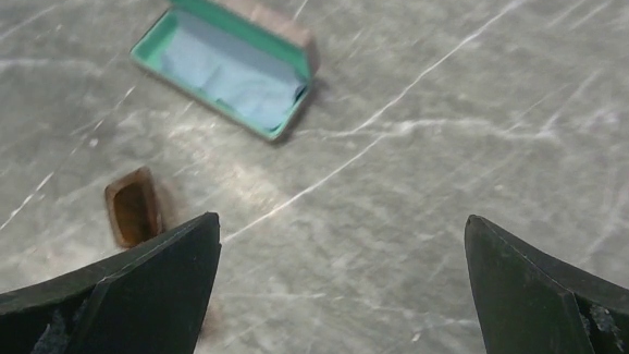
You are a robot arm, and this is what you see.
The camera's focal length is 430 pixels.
the light blue cloth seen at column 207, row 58 z-depth ... 40.6cm
lateral correction for the light blue cloth ... left
